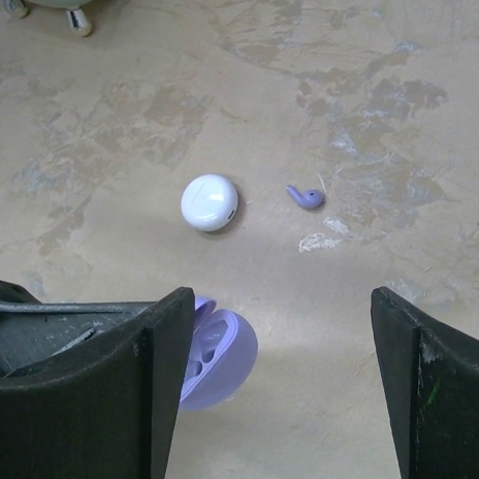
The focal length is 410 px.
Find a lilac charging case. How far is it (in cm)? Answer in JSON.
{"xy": [224, 343], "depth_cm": 17.7}
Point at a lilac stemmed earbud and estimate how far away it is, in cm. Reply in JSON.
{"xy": [312, 198], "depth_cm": 32.1}
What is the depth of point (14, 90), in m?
0.48
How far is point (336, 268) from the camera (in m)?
0.31
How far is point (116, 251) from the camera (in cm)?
37.3
